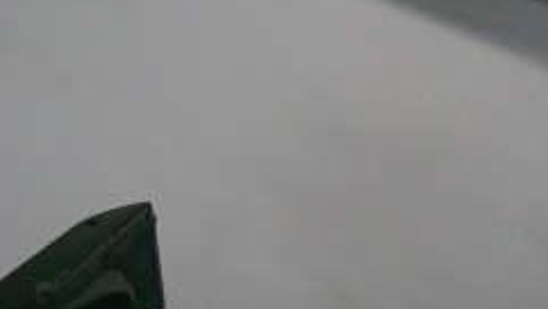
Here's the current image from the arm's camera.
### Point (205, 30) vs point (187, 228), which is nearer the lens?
Point (187, 228).

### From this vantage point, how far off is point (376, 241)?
14.9 cm.

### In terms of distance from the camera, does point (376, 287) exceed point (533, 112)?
No.

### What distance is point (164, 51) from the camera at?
22.0 cm.

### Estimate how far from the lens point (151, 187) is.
17.4 cm.

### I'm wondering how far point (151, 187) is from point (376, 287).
8.2 cm.

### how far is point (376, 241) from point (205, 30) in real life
12.7 cm.

